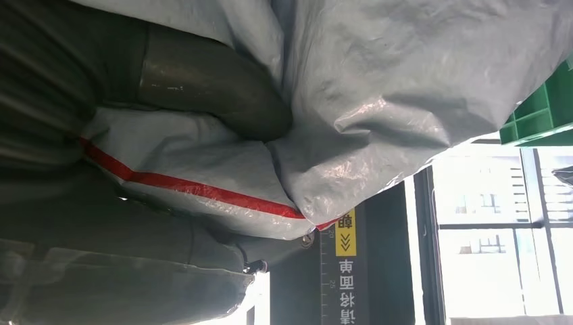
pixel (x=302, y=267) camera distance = 11.3 in.
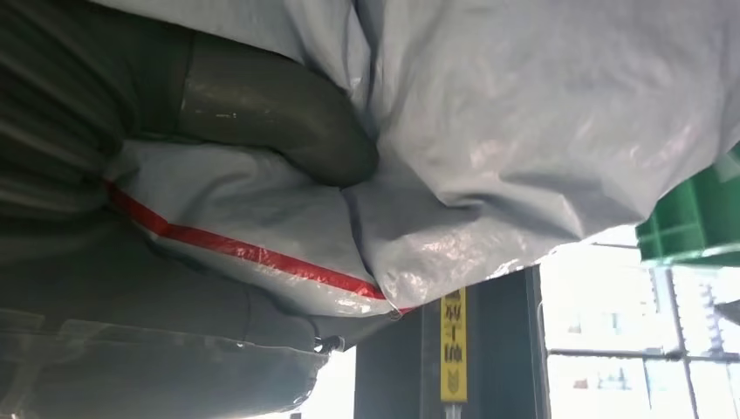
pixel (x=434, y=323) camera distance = 11.8 in.
